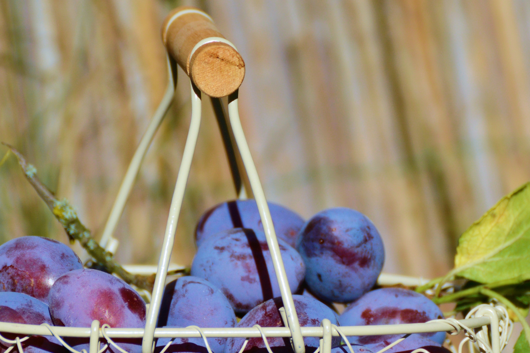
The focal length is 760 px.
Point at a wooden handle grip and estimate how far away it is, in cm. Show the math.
Pixel: (202, 51)
Edge pixels: (170, 13), (234, 90)
Size in pixels = sqrt((234 - 170)^2 + (90 - 13)^2) = 100 px
Real size ≈ 3.5 cm
Distance = focal length * real size / size in pixels = 760 * 3.5 / 100 = 26.6 cm
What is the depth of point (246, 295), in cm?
29.2
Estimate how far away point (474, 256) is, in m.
0.353
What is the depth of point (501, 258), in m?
0.347
